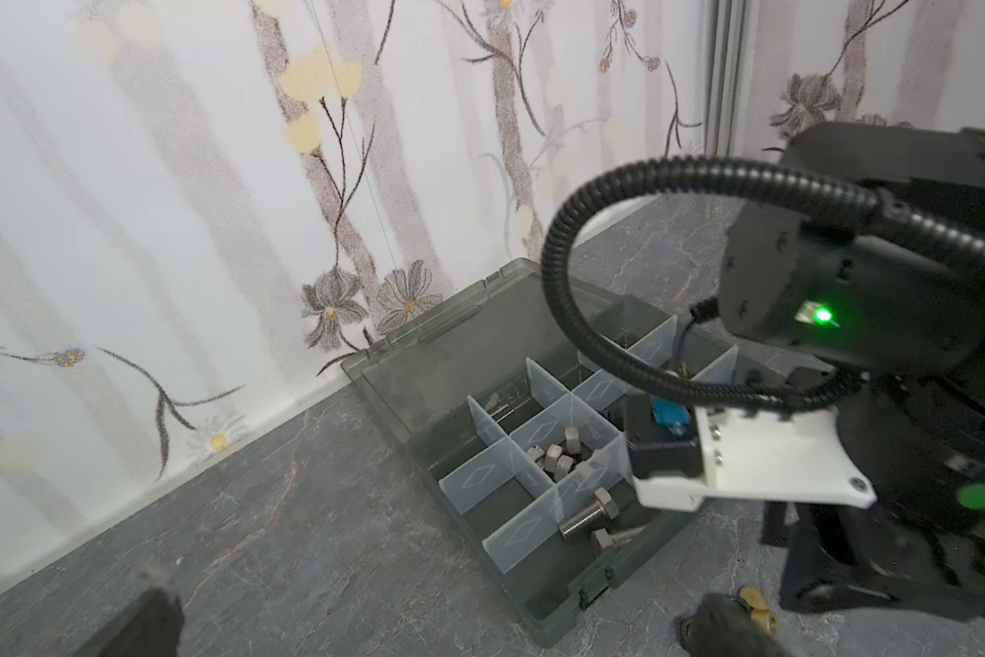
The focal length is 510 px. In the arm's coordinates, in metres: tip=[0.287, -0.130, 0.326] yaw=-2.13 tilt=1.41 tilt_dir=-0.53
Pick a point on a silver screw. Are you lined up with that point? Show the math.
Silver screw: pixel (603, 507)
Going straight down, the gripper lands: below the image
Error right in the image ~ 0.082 m
Error up in the image ~ 0.202 m
Image right, in the arm's axes = (cos(yaw), sin(yaw)) = (cos(-2.13), sin(-2.13)) = (-0.531, -0.848)
Image up, in the arm's axes = (-sin(yaw), cos(yaw)) = (0.848, -0.531)
Move = error right * image right + error up * image up = 0.082 * (-0.531, -0.848) + 0.202 * (0.848, -0.531) = (0.128, -0.177) m
New position = tip + move = (0.287, -0.130) + (0.128, -0.177) = (0.415, -0.307) m
Length of the move = sqrt(0.128**2 + (-0.177)**2) = 0.218 m
Lined up (within 0.02 m)? 0.218 >= 0.02, so no
